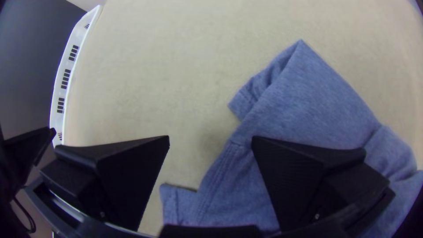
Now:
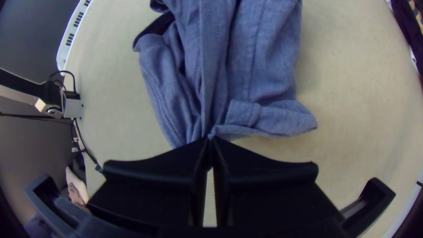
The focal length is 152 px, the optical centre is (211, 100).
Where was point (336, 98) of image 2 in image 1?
out of view
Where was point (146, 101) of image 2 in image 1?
out of view
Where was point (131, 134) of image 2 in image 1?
out of view
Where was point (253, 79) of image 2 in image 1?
out of view
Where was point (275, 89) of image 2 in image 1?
out of view
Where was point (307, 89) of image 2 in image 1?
out of view
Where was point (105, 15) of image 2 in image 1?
[100, 115]
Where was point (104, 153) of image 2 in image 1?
out of view
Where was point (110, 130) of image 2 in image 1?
out of view
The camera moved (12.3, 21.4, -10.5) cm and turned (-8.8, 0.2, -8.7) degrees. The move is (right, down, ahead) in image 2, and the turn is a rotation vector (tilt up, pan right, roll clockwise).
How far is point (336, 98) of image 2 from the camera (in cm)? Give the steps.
In image 1: out of view, so can't triangulate
Estimated depth ≈ 13.6 cm
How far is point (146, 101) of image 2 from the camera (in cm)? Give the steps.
In image 1: out of view, so can't triangulate
Estimated depth ≈ 22.2 cm
